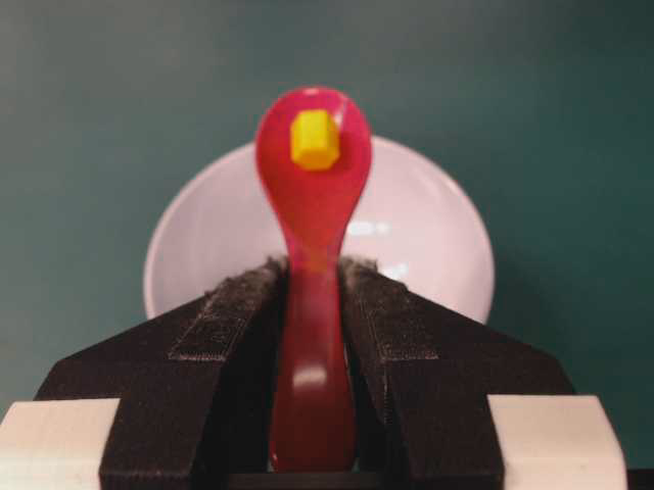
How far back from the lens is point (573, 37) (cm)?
The range from the camera to point (573, 37) is 48.1 cm.
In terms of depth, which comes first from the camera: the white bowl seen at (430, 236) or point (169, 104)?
Comparing the white bowl seen at (430, 236) with point (169, 104), the nearer to the camera is the white bowl seen at (430, 236).
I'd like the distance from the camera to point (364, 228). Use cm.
The distance between the lens and point (364, 228) is 36.0 cm.
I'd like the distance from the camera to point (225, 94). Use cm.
Point (225, 94) lies at roughly 46.6 cm from the camera.
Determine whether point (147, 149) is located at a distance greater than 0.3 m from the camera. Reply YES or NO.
YES
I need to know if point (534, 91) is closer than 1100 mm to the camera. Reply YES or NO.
YES
